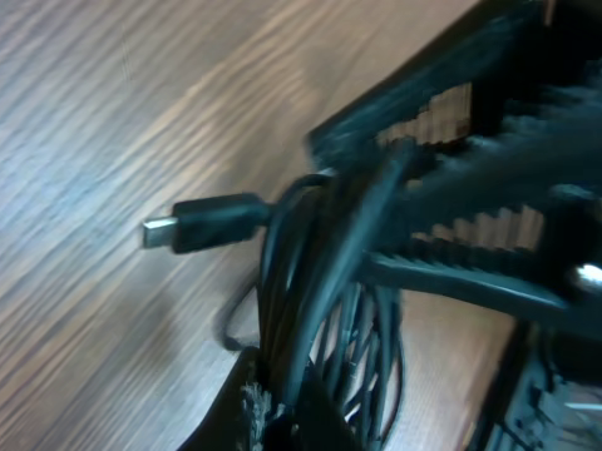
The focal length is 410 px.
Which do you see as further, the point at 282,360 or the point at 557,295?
the point at 557,295

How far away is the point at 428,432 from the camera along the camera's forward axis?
0.345m

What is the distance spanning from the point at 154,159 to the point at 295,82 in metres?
0.127

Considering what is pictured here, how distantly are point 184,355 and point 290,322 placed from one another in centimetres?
19.3

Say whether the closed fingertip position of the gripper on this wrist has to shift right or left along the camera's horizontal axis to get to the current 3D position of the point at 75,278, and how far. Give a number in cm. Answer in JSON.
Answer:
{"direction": "left", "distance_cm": 12.5}

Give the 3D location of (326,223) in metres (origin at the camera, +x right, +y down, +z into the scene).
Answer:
(0.006, 0.000, 0.096)

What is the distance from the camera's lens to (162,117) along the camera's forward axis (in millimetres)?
263

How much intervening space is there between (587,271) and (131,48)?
0.886 ft

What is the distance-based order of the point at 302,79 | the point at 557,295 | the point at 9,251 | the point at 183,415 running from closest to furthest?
1. the point at 557,295
2. the point at 9,251
3. the point at 183,415
4. the point at 302,79

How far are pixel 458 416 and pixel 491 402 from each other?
0.039 metres

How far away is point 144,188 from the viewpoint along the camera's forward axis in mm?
253

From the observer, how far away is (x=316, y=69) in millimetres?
328

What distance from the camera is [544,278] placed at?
10.9 centimetres

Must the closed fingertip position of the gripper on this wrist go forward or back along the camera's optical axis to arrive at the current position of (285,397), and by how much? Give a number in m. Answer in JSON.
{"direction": "back", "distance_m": 0.018}

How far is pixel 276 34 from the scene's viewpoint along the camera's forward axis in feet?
1.027

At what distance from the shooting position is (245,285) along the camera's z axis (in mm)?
279

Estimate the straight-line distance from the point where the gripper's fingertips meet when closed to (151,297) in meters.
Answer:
0.177

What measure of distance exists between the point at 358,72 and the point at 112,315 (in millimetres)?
269

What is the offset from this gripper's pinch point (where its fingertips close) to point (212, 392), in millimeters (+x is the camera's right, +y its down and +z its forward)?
(-52, 75, 166)

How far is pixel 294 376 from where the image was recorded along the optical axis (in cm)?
8.0

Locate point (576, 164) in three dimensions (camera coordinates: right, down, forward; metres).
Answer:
(0.051, -0.011, 0.077)

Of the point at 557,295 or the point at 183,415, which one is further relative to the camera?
the point at 183,415

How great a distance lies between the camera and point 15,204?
0.218 m

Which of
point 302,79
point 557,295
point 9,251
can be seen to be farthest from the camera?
point 302,79

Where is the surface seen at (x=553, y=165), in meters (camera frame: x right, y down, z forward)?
(0.048, -0.011, 0.079)

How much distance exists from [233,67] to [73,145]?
0.405 ft
